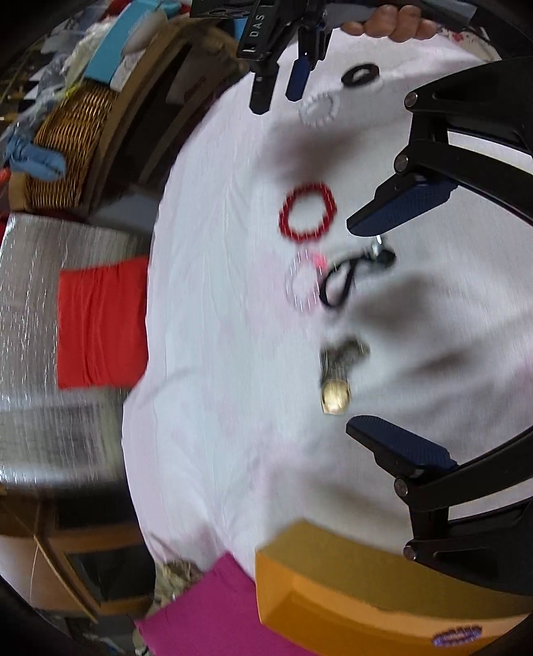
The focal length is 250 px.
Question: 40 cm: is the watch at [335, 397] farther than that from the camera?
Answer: No.

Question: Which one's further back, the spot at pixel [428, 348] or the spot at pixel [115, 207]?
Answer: The spot at pixel [115, 207].

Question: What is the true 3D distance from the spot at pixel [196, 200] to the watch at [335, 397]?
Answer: 38.6 cm.

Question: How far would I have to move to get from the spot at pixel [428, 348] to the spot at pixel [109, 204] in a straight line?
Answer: 119.8 cm.

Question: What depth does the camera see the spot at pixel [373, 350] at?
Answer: 17.2 cm.

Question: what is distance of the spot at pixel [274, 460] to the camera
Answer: 22.5 cm.

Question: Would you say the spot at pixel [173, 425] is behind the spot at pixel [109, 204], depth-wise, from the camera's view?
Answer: No.

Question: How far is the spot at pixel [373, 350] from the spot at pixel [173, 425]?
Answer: 36.5 cm.

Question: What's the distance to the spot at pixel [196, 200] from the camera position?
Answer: 38.1 cm.

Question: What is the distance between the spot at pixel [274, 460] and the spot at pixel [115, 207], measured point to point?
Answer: 112.9 cm.

